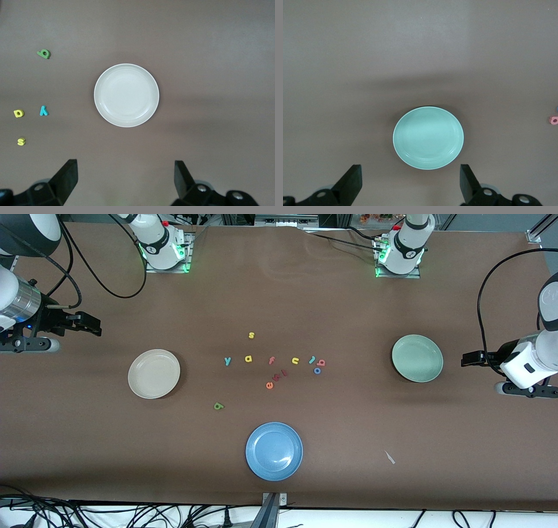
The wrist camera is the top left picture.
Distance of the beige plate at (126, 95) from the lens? 52.5 cm
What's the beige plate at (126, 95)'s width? 19.9 cm
